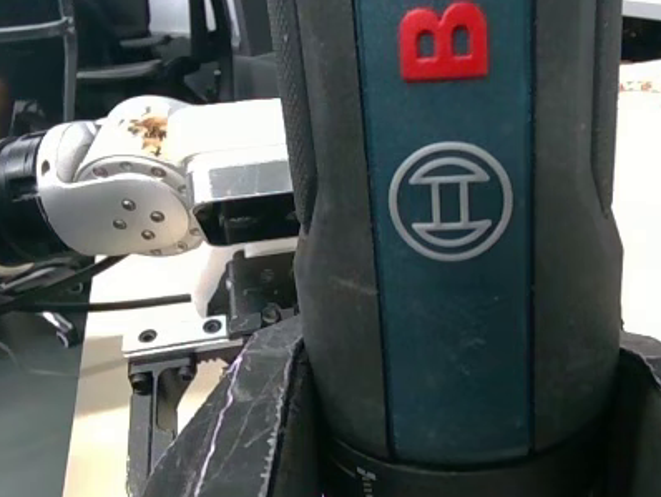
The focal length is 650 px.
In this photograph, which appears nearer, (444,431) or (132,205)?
(444,431)

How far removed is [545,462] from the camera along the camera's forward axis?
7.0 centimetres

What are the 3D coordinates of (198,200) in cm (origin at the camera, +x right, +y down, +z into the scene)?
(-3.6, -1.3, 18.8)

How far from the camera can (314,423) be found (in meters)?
0.076

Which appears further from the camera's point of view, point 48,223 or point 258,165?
point 48,223

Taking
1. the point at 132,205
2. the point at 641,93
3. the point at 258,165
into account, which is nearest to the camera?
the point at 258,165

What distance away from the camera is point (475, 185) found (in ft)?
0.200

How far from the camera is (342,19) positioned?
0.200ft

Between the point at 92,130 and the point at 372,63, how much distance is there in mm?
251

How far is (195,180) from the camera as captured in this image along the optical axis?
19.2 centimetres

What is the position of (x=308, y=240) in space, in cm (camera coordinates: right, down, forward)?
(-0.2, -0.1, 7.0)

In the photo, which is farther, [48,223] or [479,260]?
[48,223]

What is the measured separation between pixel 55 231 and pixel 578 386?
25.9 centimetres

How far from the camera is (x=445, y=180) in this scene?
61 mm

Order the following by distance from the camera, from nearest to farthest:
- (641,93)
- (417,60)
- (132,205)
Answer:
1. (417,60)
2. (132,205)
3. (641,93)

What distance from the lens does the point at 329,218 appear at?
0.218 ft

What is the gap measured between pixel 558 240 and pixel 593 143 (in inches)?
0.41

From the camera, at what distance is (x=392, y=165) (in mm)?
62

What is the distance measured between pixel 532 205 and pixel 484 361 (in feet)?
0.054

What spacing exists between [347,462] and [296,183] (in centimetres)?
3.2

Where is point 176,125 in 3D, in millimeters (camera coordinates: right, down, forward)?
(-57, -46, 254)

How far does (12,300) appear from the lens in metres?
0.332

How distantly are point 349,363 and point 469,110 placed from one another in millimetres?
29
